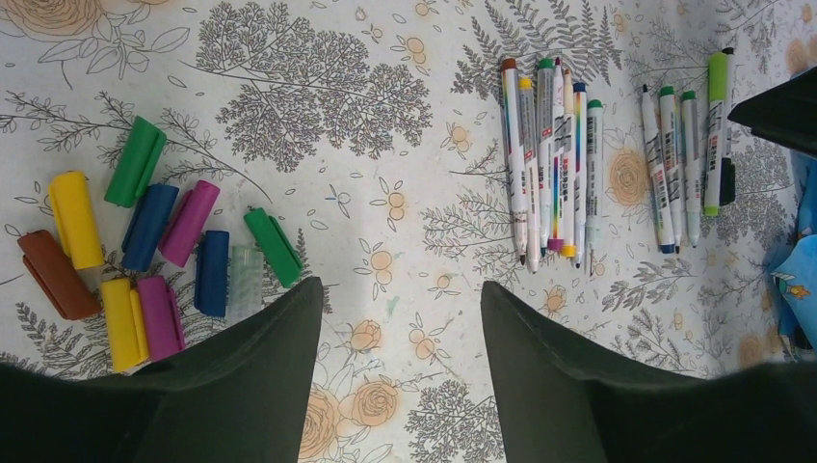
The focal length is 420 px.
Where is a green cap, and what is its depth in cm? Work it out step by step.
Pixel: (143, 149)
Edge pixels: (120, 205), (152, 124)
Size in pixels = sqrt((152 - 120)^2 + (205 - 124)^2) = 87 px
Actual size: about 3.9 cm
Distance = focal length * actual size / size in pixels = 420 * 3.9 / 87 = 18.8 cm
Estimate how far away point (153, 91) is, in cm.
19.7
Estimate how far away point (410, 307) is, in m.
0.248
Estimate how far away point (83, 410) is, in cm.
4.3
